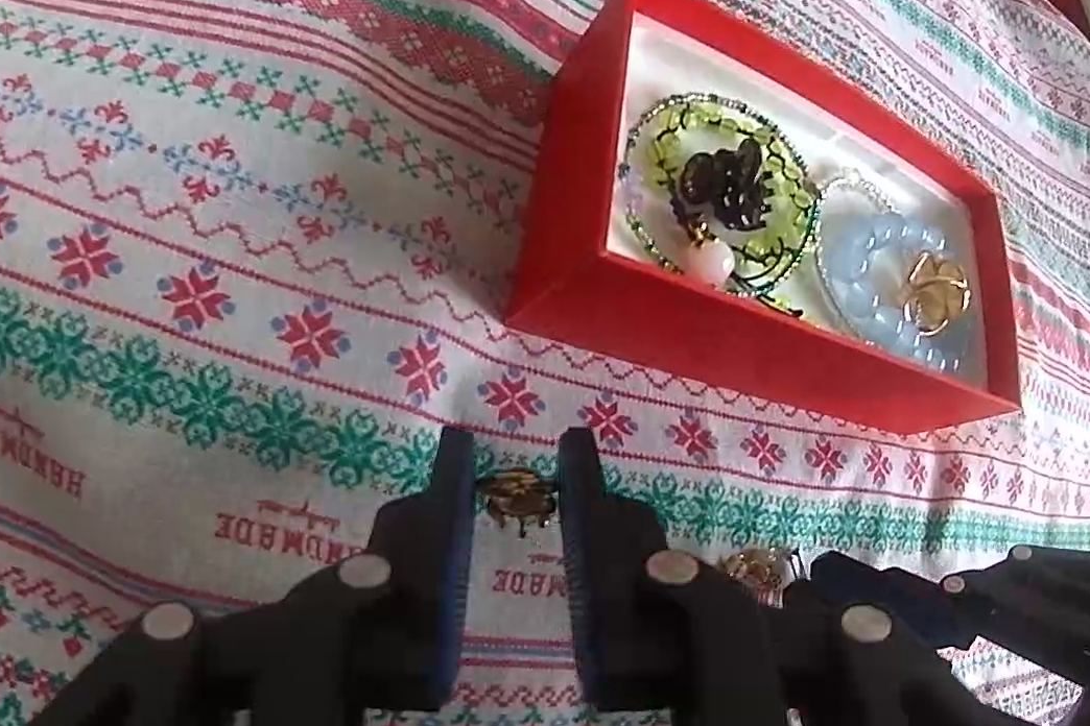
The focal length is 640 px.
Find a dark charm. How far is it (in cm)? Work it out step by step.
Position in the image: (724, 184)
Edges: (712, 152), (727, 228)
Size in the image = √((727 - 712)² + (228 - 152)²) = 77 px
Physical size ≈ 2.0 cm
Depth = focal length × physical size / size in the image = 640 × 2.0 / 77 = 16.6 cm
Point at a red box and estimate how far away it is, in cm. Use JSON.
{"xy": [578, 292], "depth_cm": 14.5}
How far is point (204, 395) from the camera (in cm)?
12.7
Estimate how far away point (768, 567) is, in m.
0.18
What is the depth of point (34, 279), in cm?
11.3
